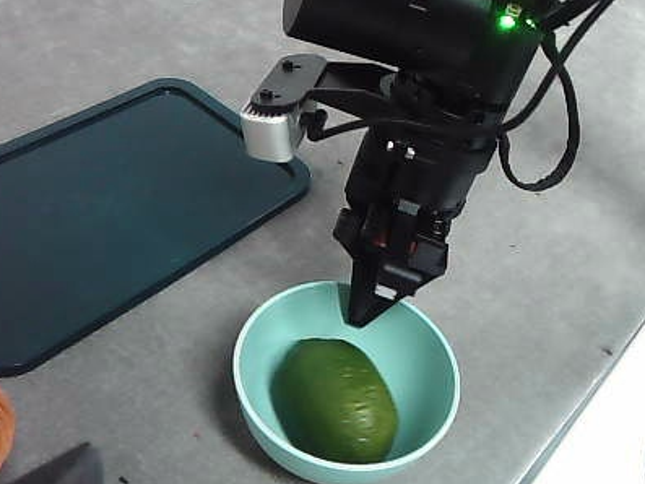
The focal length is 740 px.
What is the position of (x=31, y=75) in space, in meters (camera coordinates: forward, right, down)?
(0.600, -0.223, -0.128)

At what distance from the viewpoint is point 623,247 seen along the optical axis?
1.865 ft

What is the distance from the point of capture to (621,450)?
0.43 meters

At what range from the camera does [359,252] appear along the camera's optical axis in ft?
1.30

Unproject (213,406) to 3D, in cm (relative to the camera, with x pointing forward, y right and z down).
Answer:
(41.9, -6.1, 9.4)

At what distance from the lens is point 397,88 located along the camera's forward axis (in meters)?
0.35

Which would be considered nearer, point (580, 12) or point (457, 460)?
point (580, 12)

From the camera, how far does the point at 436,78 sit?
0.33 metres

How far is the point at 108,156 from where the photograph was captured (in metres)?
0.54

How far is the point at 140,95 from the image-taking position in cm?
59.5

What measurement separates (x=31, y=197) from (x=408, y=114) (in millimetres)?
281

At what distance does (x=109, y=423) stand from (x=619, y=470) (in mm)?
295

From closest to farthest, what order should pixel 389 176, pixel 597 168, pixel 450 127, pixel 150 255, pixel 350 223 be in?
pixel 450 127, pixel 389 176, pixel 350 223, pixel 150 255, pixel 597 168

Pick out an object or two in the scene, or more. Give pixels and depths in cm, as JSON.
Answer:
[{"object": "bowl", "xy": [431, 361], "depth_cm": 40.8}, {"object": "dark teal tray", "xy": [75, 216], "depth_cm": 49.9}]

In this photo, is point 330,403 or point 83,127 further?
point 83,127

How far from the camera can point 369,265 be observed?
1.297 ft

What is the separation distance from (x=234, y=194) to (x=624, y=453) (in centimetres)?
31.3

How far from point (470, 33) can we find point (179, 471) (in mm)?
261
